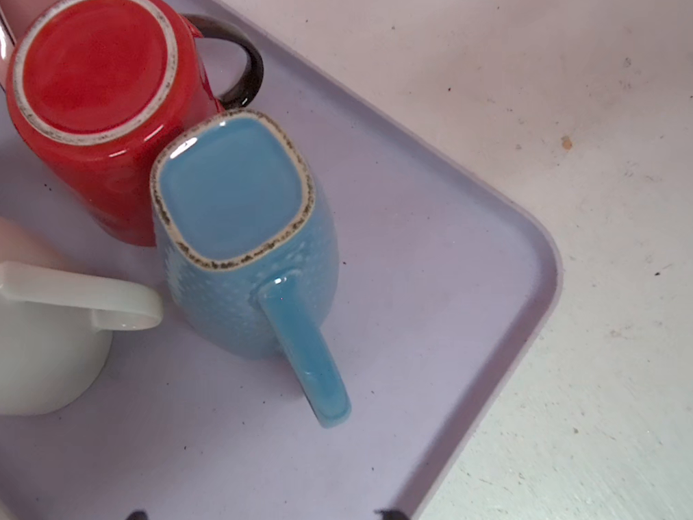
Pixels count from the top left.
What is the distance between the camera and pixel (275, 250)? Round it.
14 cm.
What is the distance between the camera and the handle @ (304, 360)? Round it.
16 cm.
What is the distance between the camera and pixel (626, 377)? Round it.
25 cm.
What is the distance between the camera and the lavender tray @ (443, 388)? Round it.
24 cm.
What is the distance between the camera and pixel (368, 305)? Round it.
25 cm.
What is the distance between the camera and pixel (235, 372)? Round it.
23 cm.
